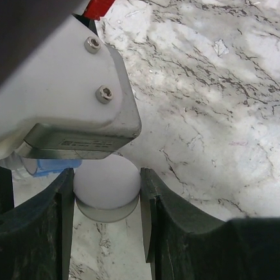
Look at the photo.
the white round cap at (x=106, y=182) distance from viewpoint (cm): 14
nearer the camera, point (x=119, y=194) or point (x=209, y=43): point (x=119, y=194)
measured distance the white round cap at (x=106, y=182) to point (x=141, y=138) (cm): 6
